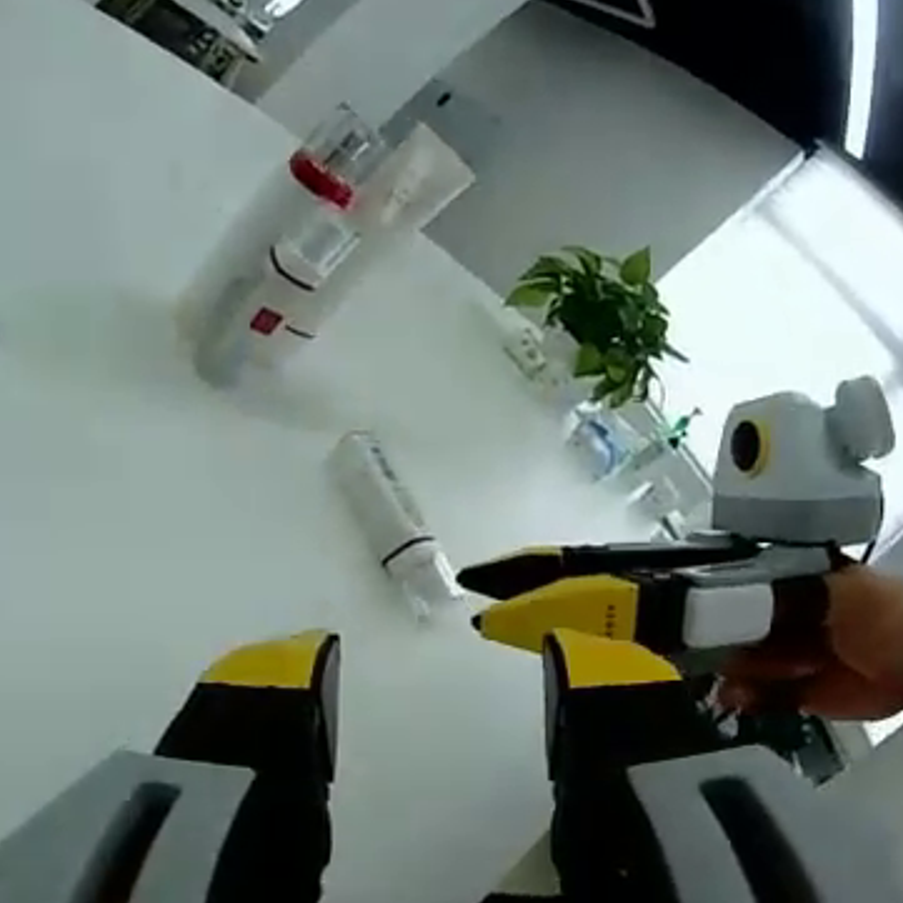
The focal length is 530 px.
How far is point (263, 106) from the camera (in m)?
2.278
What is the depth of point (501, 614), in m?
0.157
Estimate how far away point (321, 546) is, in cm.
27.0
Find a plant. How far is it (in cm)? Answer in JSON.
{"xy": [601, 298], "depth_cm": 102.1}
